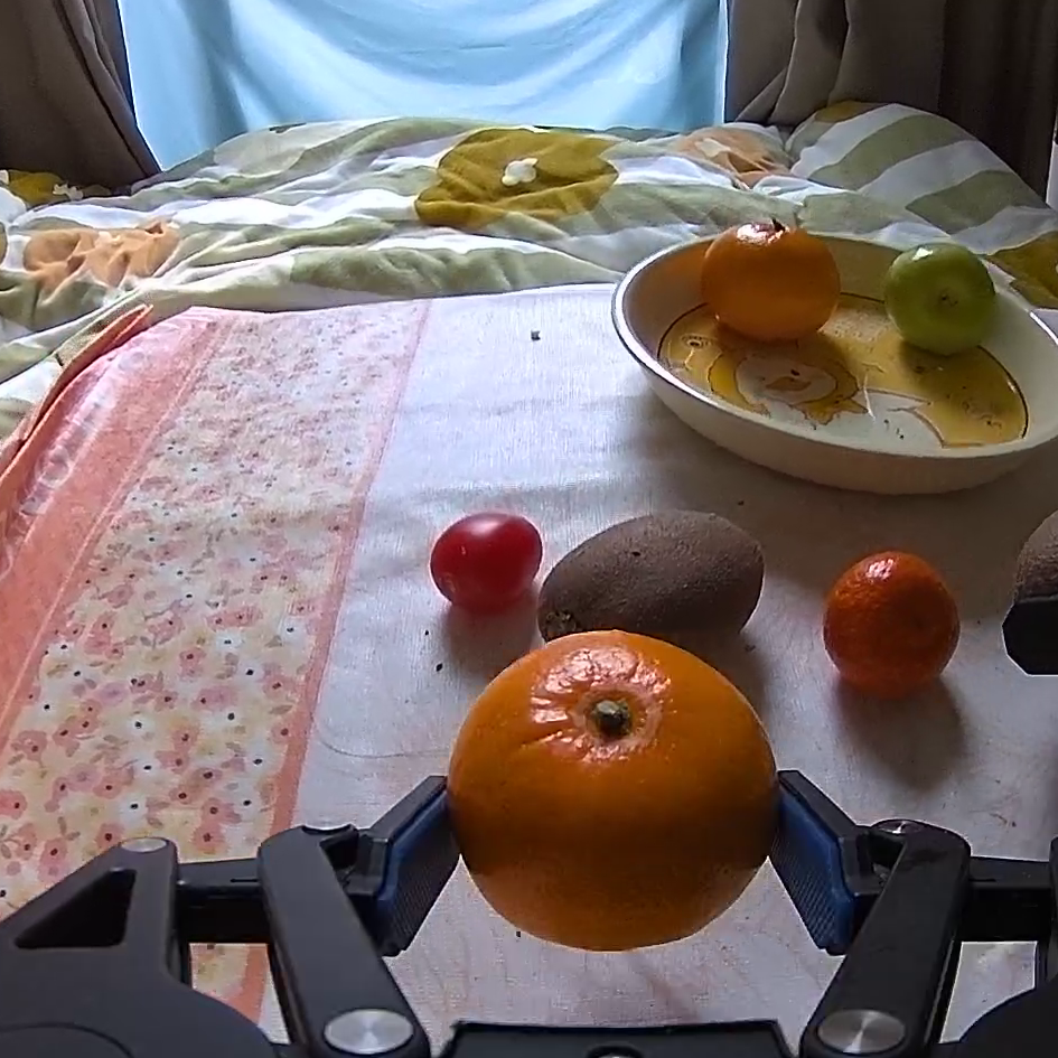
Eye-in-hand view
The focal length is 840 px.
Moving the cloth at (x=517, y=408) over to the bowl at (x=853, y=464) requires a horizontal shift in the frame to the right.
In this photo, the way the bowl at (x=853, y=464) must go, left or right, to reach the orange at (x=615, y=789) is left.
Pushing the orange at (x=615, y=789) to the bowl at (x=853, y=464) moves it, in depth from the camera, farther
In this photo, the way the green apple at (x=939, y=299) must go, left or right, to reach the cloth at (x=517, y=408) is left.
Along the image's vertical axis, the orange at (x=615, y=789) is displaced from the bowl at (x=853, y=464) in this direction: down.
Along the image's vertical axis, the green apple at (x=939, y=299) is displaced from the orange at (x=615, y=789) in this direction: up.
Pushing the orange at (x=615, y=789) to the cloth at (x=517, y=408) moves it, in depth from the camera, farther
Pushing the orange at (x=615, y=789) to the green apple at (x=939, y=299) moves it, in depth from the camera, farther
